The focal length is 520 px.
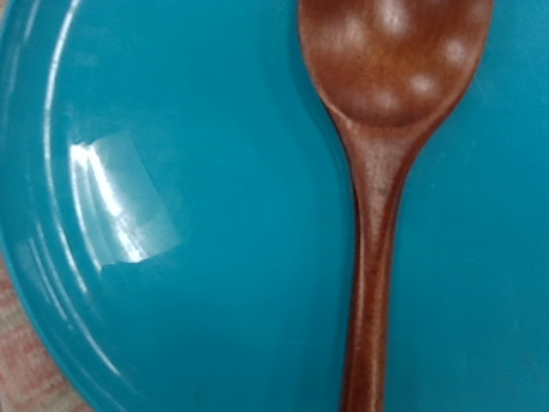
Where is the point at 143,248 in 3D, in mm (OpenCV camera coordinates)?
(-32, 10, 119)

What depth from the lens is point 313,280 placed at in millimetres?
119

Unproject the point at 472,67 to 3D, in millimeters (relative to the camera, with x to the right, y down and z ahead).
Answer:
(41, -29, 114)

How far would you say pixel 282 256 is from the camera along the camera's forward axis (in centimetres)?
11.9

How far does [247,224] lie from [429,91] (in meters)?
0.049

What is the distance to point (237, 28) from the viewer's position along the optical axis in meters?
0.124

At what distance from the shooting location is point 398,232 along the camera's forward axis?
12.0 centimetres

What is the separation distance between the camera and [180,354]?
11.7 centimetres

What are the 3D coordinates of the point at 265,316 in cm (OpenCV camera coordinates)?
(-0.4, 2.5, 11.8)

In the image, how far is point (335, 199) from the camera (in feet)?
0.396

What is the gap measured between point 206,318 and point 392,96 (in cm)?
6.4

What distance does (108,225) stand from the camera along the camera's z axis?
0.119 m

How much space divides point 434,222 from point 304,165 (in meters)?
0.033

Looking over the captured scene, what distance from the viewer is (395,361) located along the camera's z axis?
11.8cm

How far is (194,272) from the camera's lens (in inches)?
4.68

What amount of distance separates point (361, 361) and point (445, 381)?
23 millimetres

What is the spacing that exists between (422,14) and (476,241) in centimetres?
5.2

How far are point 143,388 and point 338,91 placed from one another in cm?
7.7
